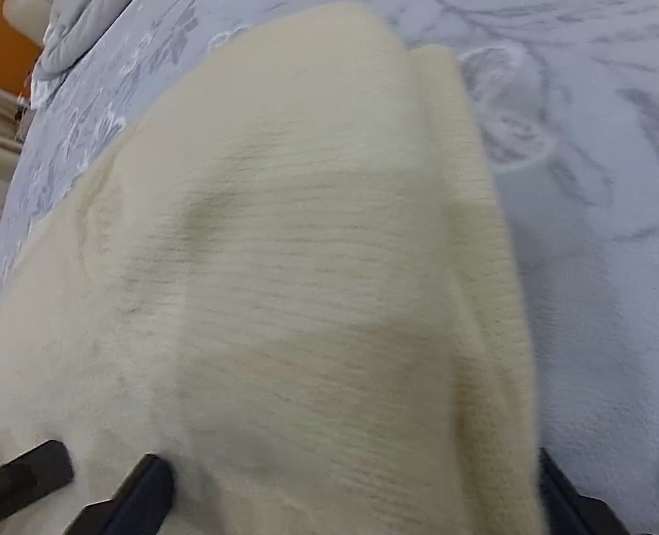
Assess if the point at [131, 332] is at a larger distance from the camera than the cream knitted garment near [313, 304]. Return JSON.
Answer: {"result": true}
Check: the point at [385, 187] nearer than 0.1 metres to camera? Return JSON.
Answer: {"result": true}
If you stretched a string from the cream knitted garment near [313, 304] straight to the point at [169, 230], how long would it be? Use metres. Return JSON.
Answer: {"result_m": 0.050}
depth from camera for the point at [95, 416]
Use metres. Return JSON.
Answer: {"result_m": 0.113}
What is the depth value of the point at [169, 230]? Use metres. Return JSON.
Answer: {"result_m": 0.106}
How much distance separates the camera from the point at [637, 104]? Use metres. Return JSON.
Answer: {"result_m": 0.101}
